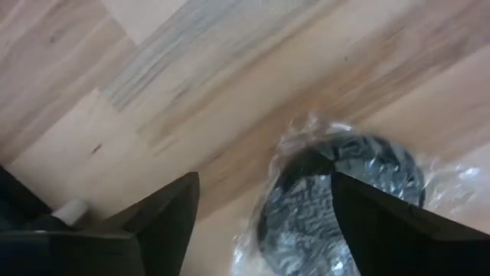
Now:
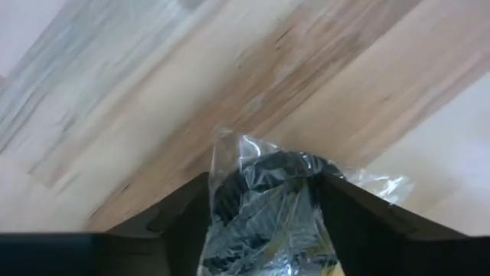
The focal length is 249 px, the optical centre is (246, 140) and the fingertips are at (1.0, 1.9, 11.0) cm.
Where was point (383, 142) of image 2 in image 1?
[468, 142]
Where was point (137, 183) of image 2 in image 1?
[227, 155]
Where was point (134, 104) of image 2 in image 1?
[242, 82]
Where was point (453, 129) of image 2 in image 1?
out of view
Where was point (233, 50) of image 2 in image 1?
[344, 42]
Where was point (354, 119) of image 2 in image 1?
[442, 121]
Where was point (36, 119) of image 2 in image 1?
[155, 85]
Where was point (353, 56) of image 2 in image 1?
[453, 61]
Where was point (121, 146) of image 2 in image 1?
[221, 119]
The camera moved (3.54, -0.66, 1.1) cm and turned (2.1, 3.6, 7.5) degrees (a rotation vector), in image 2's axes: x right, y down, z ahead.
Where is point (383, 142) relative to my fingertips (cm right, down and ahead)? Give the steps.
Same point in image 1: (468, 142)
Lens distortion: small
Without the rotation = (468, 142) rotated by (-2.1, -3.6, -7.5) degrees = (440, 124)
Parallax in x = 440 − 383 = 57 px
Pixels from centre = 440 − 246 = 194 px
Depth = (focal length × move right − pixels from centre × move ahead) / parallax = (249 × 3.54 − 194 × 1.1) / 57 = (881.46 − 213.4) / 57 = 668.06 / 57 = 11.7 cm
Right of the camera = (x − centre x) × depth / focal length = (383 − 246) × 11.7 / 249 = 6.4 cm
Down from the camera = (y − centre y) × depth / focal length = (142 − 140) × 11.7 / 249 = 0.1 cm
From the fingertips = (right, down, depth) − fingertips = (6.4, 0.1, 11.7) − (1.0, 1.9, 11.0) = (5.4, -1.8, 0.7) cm
Is that point where the fingertips would close? no
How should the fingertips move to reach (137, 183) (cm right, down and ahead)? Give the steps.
Same point in image 1: (227, 155)
Lens distortion: small
Without the rotation = (227, 155) rotated by (-2.1, -3.6, -7.5) degrees = (214, 168)
Parallax in x = 214 − 137 = 77 px
Pixels from centre = 214 − 246 = -32 px
Depth = (focal length × move right − pixels from centre × move ahead) / parallax = (249 × 3.54 − (-32) × 1.1) / 77 = (881.46 − (-35.2)) / 77 = 916.66 / 77 = 11.9 cm
Right of the camera = (x − centre x) × depth / focal length = (137 − 246) × 11.9 / 249 = -5.2 cm
Down from the camera = (y − centre y) × depth / focal length = (183 − 140) × 11.9 / 249 = 2.1 cm
From the fingertips = (right, down, depth) − fingertips = (-5.2, 2.1, 11.9) − (1.0, 1.9, 11.0) = (-6.2, 0.2, 0.9) cm
Is that point where the fingertips would close? no
